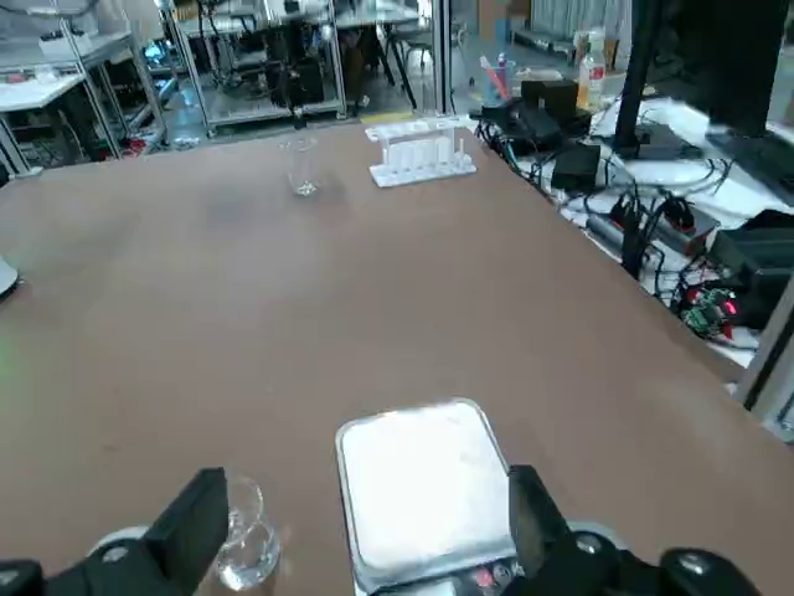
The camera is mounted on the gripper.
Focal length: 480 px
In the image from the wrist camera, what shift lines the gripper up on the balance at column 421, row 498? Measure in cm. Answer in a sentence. Centering the claw on the balance at column 421, row 498 means moving it 2.6 cm right and 13.6 cm down.
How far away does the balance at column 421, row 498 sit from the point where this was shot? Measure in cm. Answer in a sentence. The scene depth at the balance at column 421, row 498 is 39.5 cm.
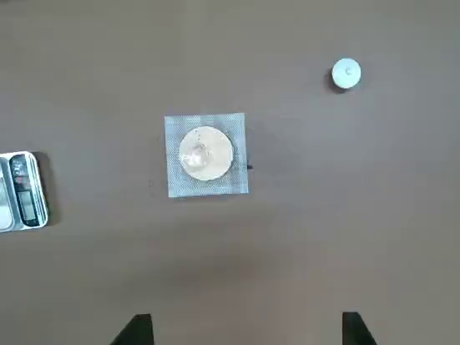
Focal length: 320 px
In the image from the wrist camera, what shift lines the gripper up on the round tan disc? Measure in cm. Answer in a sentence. Centering the claw on the round tan disc means moving it 9.0 cm left and 8.5 cm up.
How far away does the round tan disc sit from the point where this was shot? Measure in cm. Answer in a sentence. The scene depth at the round tan disc is 49.8 cm.
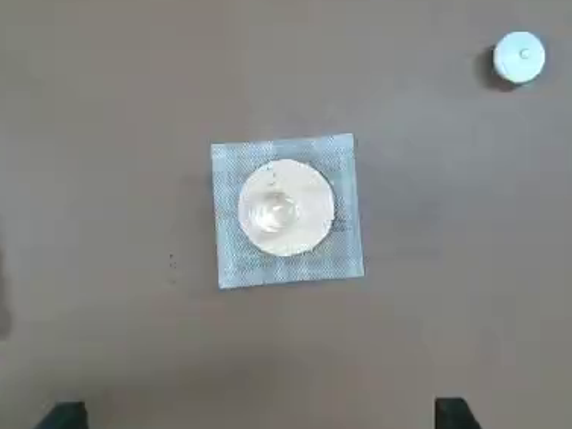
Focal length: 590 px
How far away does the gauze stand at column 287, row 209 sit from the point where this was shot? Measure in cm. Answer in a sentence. The scene depth at the gauze stand at column 287, row 209 is 50.5 cm.
